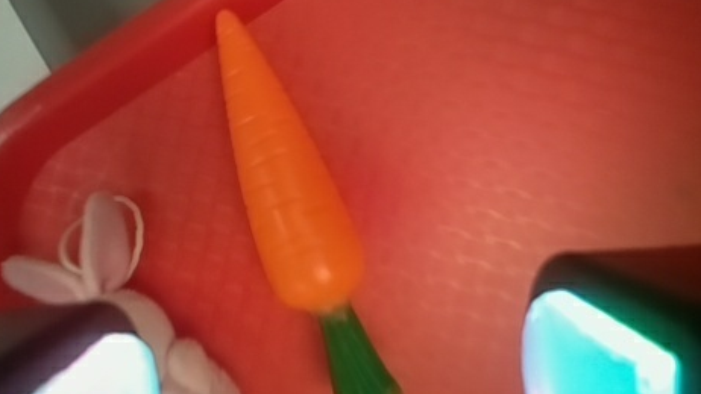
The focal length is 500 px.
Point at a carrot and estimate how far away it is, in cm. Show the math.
Position in the image: (308, 244)
Opposite edges: (252, 231), (339, 196)
Size in pixels = √((339 - 252)² + (231 - 196)²) = 94 px
Physical size ≈ 2.8 cm
Depth = focal length · physical size / size in pixels = 500 · 2.8 / 94 = 14.9 cm
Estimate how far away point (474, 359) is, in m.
0.157
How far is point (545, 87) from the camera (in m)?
0.163
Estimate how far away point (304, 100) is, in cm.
16.4
